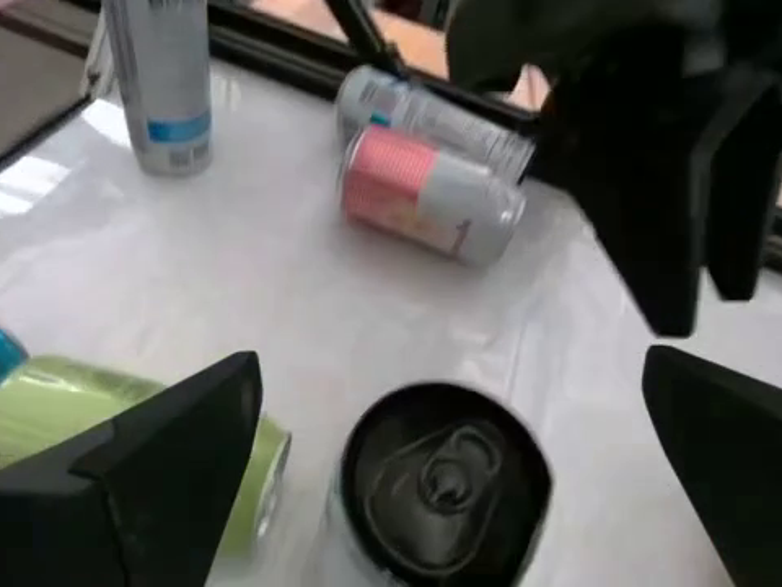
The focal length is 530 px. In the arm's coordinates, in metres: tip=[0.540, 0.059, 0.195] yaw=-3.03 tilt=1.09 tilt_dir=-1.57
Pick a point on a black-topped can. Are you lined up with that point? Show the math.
Black-topped can: pixel (442, 483)
Going straight down, the gripper lands at: (413, 450)
Offset right in the image ≈ 0.007 m
Offset up in the image ≈ -0.008 m
Image right, in the arm's axes = (cos(yaw), sin(yaw)) = (cos(-3.03), sin(-3.03)) = (-0.994, -0.111)
Image up, in the arm's axes = (-sin(yaw), cos(yaw)) = (0.111, -0.994)
Move = offset right × image right + offset up × image up = 0.007 × (-0.994, -0.111) + (-0.008) × (0.111, -0.994) = (-0.008, 0.007) m
Target = tip + move = (0.540, 0.059) + (-0.008, 0.007) = (0.532, 0.066) m
Length of the move = √((-0.008)² + 0.007²) = 0.011 m
Lined up (within 0.02 m)? 0.011 < 0.02, so yes
